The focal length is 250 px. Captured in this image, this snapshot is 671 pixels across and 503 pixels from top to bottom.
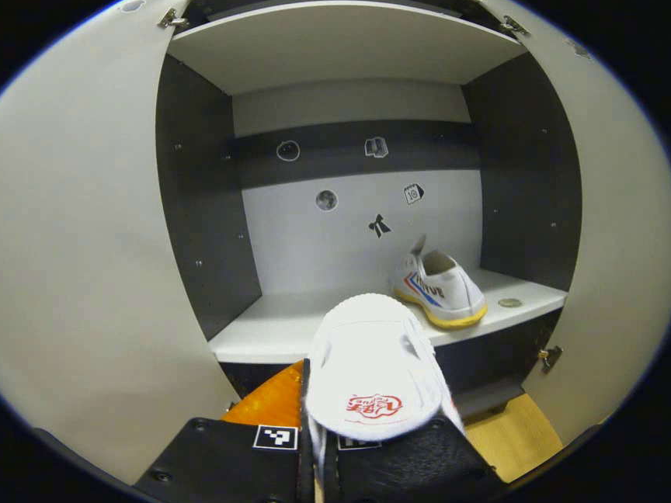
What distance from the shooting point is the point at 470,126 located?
40.4 centimetres

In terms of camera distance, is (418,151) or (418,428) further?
(418,151)

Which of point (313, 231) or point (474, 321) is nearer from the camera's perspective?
point (474, 321)

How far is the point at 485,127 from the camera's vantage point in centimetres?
35.9

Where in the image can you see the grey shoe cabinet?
[342,50]

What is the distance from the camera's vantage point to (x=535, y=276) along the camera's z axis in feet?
0.978

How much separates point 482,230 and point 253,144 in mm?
501

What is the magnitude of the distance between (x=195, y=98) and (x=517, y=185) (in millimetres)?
515

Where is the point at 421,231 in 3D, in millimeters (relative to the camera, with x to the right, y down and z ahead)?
(170, -45, 469)

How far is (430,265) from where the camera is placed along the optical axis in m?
0.283

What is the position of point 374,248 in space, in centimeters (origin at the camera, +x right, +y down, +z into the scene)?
(7.6, -0.8, 47.6)

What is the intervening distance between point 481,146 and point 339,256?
0.391 m

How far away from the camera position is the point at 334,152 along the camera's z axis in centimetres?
41.9

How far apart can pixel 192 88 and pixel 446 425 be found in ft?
1.432

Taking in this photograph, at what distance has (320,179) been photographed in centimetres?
43.3

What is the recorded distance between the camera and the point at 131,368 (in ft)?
0.347

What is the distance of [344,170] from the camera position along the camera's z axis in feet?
1.410
